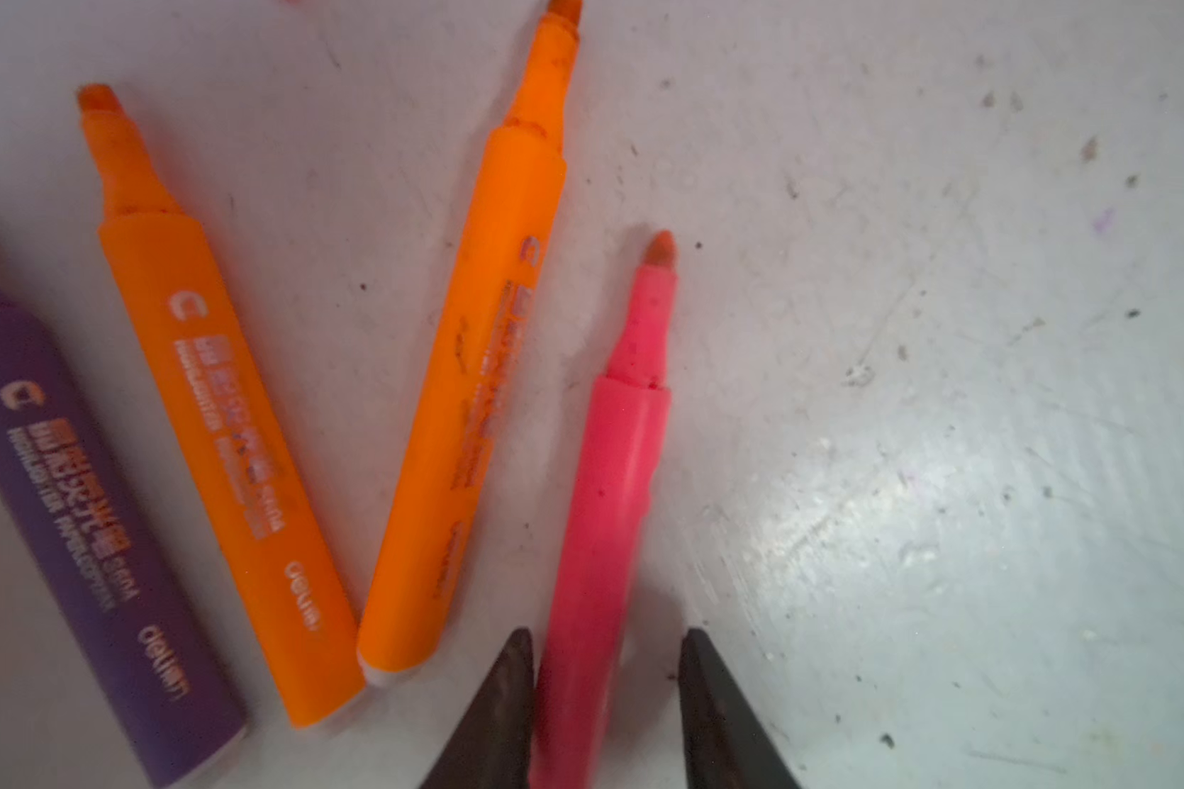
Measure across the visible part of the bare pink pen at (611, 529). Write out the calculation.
Physical size ≈ 1.4 cm
Edge pixels: (567, 521), (641, 535)
Size in the image = √((641 − 567)² + (535 − 521)²) = 75 px
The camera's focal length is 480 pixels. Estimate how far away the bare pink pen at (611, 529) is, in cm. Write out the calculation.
Depth = focal length × physical size / size in the image = 480 × 1.4 / 75 = 9.0 cm
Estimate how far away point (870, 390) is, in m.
0.09
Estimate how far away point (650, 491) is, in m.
0.10
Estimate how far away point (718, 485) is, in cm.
9.6
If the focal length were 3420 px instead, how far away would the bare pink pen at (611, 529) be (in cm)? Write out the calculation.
Depth = focal length × physical size / size in the image = 3420 × 1.4 / 75 = 63.8 cm
